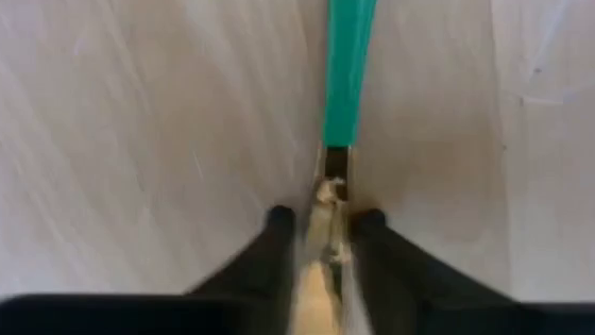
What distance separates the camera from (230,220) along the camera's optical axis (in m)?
0.106

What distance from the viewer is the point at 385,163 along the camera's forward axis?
9.6 centimetres

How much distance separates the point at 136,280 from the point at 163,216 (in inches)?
1.10

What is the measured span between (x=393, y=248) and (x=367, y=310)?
0.024 m

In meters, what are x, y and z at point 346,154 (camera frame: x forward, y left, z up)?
(0.095, -0.014, 0.004)

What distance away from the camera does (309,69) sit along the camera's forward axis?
9.0cm

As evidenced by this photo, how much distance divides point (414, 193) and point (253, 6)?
6.7cm

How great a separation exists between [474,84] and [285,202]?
2.37 inches

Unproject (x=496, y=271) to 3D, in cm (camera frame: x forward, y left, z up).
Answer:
(10.7, -6.2, -3.3)

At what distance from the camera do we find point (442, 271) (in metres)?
0.067

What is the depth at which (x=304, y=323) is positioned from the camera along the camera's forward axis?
0.368ft

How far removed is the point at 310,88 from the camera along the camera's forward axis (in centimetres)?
9.1

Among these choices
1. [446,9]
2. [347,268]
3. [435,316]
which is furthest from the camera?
[347,268]

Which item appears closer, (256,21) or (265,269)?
(265,269)

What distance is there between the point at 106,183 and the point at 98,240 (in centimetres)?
2.2

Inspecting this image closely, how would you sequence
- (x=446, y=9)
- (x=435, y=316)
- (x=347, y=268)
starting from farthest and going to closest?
(x=347, y=268) > (x=446, y=9) > (x=435, y=316)

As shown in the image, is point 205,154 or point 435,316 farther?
point 205,154

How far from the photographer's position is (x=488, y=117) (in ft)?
0.295

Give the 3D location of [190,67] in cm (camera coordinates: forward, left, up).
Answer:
(9.0, 2.8, 2.7)

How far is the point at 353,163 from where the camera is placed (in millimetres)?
96

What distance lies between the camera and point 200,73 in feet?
0.297

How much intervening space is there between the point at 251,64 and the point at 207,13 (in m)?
0.016

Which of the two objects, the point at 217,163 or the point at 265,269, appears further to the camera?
the point at 217,163
